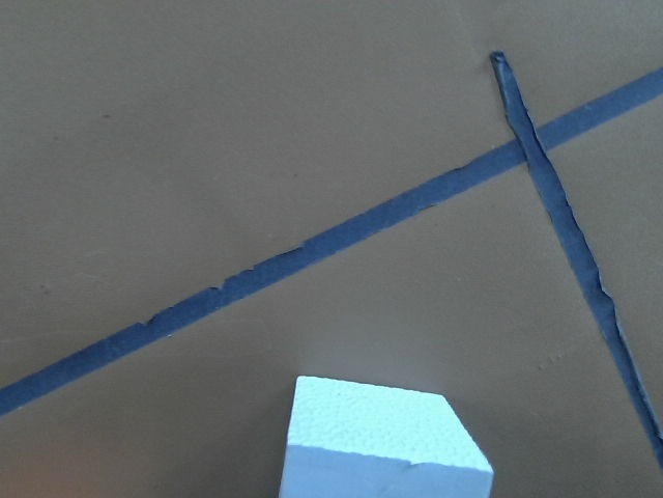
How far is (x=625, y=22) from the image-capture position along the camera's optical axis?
186mm

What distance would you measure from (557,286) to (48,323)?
0.203m

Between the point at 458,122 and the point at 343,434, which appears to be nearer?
the point at 343,434

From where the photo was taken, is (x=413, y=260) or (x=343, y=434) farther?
(x=413, y=260)

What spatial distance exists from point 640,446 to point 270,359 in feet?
0.512

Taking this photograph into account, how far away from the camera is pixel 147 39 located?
0.600 feet

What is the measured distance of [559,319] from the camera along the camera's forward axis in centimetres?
19.3

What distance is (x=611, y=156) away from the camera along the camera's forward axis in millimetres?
189

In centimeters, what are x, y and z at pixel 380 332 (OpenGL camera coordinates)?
(1.9, -3.2, -19.2)

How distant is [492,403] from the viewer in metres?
0.195

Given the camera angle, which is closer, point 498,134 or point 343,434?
point 343,434

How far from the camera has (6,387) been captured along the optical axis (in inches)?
7.54

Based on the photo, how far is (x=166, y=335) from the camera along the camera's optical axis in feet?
0.627

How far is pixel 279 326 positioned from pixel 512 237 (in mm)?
99

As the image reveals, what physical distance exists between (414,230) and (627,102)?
0.097 m

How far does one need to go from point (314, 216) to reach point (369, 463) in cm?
9.3

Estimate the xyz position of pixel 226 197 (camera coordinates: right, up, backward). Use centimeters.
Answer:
(-4.1, 2.1, -18.8)

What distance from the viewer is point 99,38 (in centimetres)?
18.3

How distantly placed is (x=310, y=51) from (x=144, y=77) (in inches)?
2.52

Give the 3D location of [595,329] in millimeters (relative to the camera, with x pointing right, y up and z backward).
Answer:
(106, -31, -194)

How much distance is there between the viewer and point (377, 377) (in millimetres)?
193
